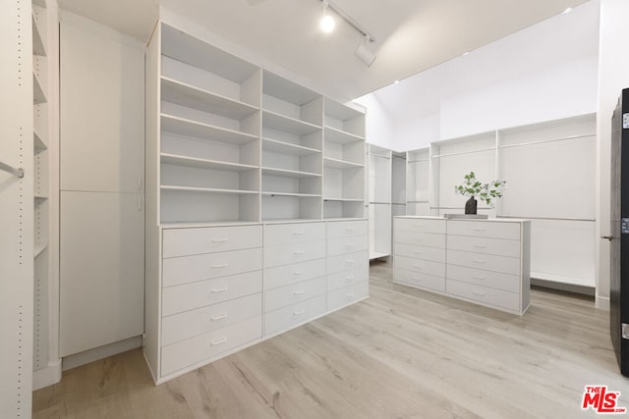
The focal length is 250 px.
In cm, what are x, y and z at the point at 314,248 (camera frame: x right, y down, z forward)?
(0, 39, 247)

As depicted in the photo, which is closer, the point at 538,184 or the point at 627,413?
the point at 627,413

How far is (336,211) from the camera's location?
11.1ft

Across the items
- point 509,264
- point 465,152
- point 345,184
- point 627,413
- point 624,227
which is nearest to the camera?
point 627,413

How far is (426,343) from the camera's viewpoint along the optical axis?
6.60ft

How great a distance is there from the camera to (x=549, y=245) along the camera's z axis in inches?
134

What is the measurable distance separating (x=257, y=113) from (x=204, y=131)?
0.45 m

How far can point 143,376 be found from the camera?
5.38 feet

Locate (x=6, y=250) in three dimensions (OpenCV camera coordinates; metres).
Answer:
(-1.10, 0.15, 0.90)

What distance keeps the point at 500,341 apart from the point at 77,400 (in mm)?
2928

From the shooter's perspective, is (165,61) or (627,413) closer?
(627,413)

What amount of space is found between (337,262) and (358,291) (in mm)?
528

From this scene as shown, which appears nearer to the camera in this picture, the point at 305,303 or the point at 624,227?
the point at 624,227

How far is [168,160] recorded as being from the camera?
1902 mm

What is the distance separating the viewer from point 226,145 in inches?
90.5

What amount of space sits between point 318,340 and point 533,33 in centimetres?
462

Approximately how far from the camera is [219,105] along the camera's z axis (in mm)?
2062

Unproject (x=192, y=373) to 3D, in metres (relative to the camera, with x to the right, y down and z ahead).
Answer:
(-0.81, 1.09, 1.67)

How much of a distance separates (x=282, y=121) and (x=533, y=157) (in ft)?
11.6

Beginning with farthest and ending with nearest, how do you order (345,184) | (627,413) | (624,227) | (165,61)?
1. (345,184)
2. (165,61)
3. (624,227)
4. (627,413)

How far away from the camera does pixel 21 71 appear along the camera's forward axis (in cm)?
94

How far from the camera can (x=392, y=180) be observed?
5.27 meters

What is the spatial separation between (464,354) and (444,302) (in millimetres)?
1095
